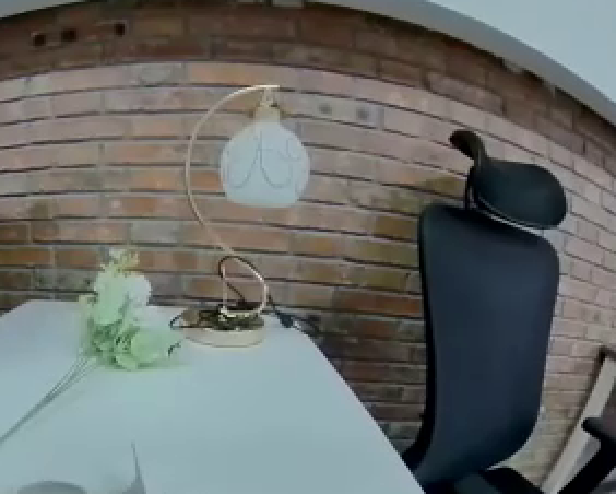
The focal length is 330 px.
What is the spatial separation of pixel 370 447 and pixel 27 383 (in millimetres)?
391

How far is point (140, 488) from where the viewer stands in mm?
180

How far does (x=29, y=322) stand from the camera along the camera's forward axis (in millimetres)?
436

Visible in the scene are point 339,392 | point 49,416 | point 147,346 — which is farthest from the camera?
point 339,392

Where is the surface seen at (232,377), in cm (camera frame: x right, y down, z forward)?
(-8.8, 16.4, 40.1)

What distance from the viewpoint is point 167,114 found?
680 millimetres

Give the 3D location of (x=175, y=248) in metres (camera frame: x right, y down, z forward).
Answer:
(-0.280, -0.006, 0.701)

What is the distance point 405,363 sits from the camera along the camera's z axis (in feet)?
2.90

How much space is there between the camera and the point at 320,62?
76.4cm

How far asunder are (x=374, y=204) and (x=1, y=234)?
0.88 meters

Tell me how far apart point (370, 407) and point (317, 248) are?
0.45 m

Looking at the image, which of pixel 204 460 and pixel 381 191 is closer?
pixel 204 460

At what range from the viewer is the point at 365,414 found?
37.7 centimetres

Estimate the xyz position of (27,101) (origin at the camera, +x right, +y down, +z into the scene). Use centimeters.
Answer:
(-58.2, -38.8, 58.3)

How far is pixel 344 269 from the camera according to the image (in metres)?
0.81

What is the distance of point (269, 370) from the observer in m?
0.44

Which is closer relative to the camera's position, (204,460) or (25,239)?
(204,460)

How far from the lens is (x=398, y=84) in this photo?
2.682 ft

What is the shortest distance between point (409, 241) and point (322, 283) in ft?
0.76

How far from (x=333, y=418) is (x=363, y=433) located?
0.121 feet

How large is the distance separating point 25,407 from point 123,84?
27.13 inches

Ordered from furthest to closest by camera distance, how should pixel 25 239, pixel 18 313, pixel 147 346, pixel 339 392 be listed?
pixel 25 239, pixel 18 313, pixel 339 392, pixel 147 346

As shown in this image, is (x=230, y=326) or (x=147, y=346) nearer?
(x=147, y=346)
